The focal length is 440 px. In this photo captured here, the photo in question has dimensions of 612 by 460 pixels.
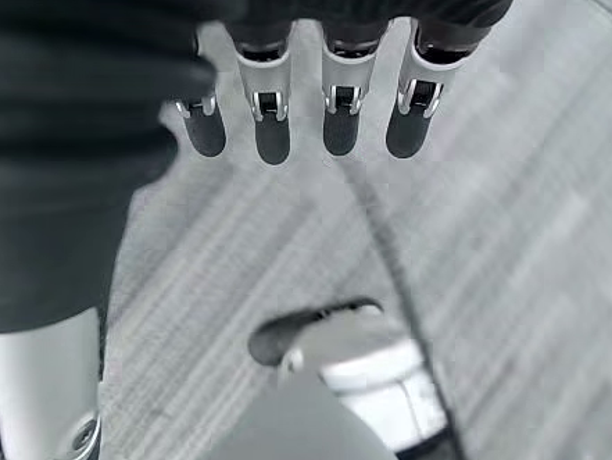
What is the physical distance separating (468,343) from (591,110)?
1.231 ft

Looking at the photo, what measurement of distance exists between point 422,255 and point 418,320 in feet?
0.295

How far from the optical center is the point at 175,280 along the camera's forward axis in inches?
23.26

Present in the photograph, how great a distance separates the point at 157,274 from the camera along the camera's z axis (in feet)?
1.935

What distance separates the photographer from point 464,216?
2.107 ft

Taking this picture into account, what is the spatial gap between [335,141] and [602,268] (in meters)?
0.593

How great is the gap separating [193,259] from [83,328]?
21.45 inches

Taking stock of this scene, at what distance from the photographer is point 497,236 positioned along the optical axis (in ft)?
2.106

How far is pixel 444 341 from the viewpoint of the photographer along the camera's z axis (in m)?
0.615

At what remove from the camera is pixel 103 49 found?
4.9cm

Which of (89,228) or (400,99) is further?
(400,99)

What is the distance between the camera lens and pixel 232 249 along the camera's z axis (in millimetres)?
604

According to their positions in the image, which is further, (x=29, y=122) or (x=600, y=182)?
(x=600, y=182)

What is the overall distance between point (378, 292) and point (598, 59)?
0.464m

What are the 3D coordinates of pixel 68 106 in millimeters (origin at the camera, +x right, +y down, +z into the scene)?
(-28, -14, 49)

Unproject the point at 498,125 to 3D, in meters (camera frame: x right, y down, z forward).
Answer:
(0.269, -0.146, 0.665)

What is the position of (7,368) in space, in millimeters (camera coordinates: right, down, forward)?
(-44, 21, 60)

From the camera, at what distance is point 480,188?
650mm

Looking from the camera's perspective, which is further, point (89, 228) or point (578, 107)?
point (578, 107)

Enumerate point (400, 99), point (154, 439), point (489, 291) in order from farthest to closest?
point (489, 291) > point (154, 439) > point (400, 99)

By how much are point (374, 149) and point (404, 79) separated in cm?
49.3

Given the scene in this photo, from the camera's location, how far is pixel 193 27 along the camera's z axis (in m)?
0.064

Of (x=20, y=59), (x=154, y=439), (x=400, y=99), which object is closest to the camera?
(x=20, y=59)
